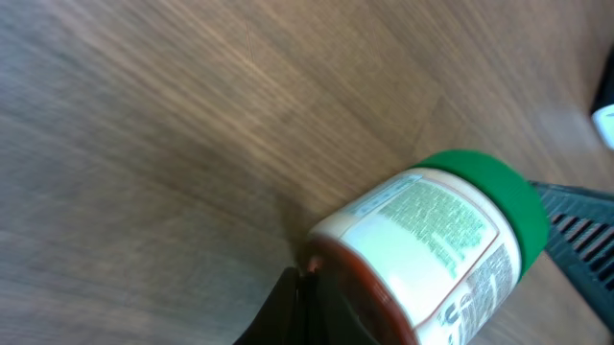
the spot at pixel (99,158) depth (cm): 10.1
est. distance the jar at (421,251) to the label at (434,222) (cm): 1.3
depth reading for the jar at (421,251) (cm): 9.9
